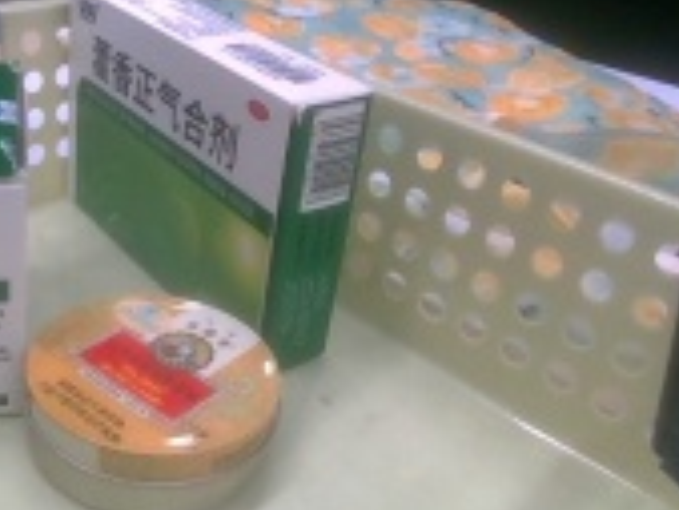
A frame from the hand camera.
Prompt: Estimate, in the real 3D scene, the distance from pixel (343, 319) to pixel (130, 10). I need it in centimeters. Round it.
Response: 13

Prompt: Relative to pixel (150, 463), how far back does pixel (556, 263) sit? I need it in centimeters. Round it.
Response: 6

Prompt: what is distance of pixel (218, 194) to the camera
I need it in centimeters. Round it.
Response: 27

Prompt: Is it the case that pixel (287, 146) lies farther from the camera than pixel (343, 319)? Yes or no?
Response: No.

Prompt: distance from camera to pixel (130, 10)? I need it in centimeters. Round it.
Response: 29

